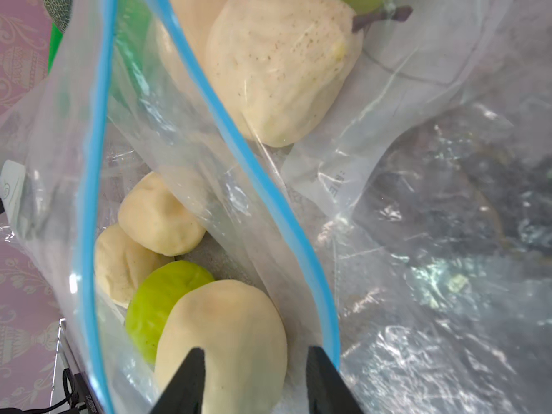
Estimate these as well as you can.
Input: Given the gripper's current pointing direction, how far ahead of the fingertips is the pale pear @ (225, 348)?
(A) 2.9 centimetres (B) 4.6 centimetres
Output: A
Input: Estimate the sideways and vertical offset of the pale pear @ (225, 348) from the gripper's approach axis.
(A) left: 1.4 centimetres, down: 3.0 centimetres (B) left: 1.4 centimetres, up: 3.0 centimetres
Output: A
